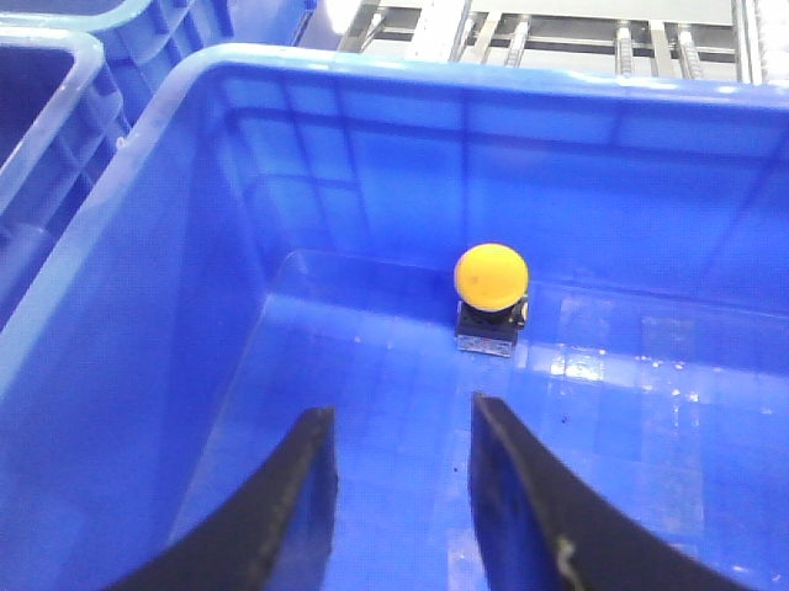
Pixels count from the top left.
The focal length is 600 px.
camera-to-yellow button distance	30.7 centimeters
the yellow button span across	3.7 centimeters
